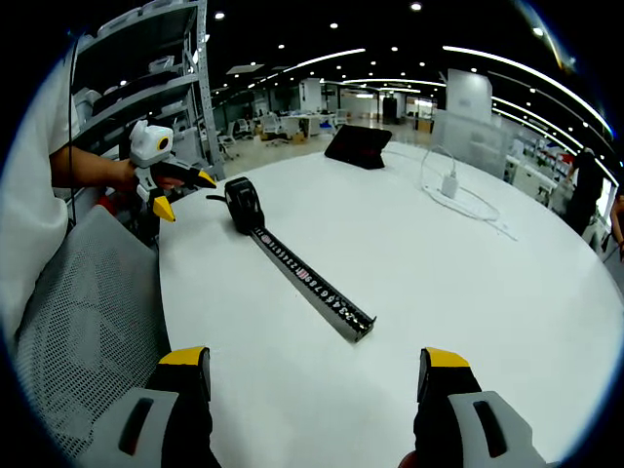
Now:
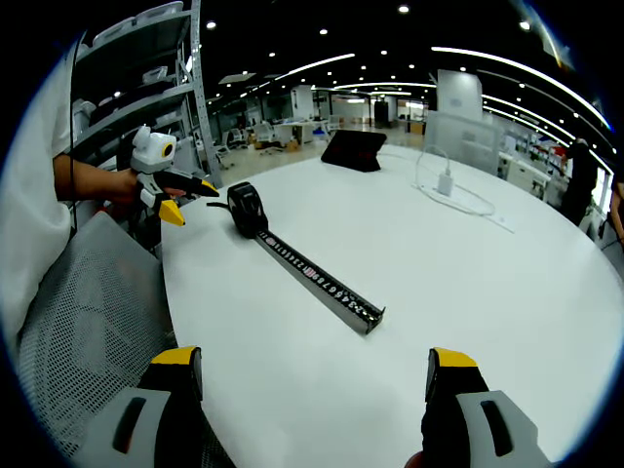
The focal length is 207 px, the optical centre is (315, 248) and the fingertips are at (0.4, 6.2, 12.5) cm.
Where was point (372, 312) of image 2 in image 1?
[363, 320]
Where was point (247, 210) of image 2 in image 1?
[243, 206]
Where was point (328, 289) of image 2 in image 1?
[319, 292]
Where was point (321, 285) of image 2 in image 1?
[313, 288]
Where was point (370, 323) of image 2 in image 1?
[360, 331]
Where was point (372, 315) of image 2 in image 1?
[363, 323]
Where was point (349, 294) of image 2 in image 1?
[341, 300]
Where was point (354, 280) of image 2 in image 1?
[347, 284]
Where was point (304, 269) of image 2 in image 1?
[297, 270]
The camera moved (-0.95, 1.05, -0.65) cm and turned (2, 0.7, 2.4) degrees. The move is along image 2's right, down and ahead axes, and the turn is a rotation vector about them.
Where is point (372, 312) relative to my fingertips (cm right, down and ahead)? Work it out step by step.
In image 1: (363, 320)
Lens distortion: small
Without the rotation = (363, 320) rotated by (-2, -0.7, -2.4) degrees = (364, 326)
Shift in y = 326 - 312 = 14 px
Pixels from centre = 326 - 248 = 78 px
Depth = (focal length * move down - pixels from centre * move ahead) / shift = (207 * 1.05 - 78 * (-0.65)) / 14 = (217.35 - (-50.7)) / 14 = 268.05 / 14 = 19.1 cm
Right of the camera: about 5.7 cm
Down from the camera: about 6.3 cm
From the fingertips = (right, down, depth) - fingertips = (5.7, 6.3, 19.1) - (0.4, 6.2, 12.5) = (5.3, 0.1, 6.6) cm
Between the fingers? no
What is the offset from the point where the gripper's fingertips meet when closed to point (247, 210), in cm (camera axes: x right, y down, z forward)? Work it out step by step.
In image 1: (243, 206)
Lens distortion: small
Without the rotation = (243, 206) rotated by (-2, -0.7, -2.4) degrees = (239, 216)
Shift in x = 239 - 247 = -8 px, too small to triangulate
Estimated depth: about 31.4 cm
Right of the camera: about -10.8 cm
Down from the camera: about -6.1 cm
From the fingertips = (right, down, depth) - fingertips = (-10.8, -6.1, 31.4) - (0.4, 6.2, 12.5) = (-11.2, -12.3, 18.9) cm
Between the fingers? no
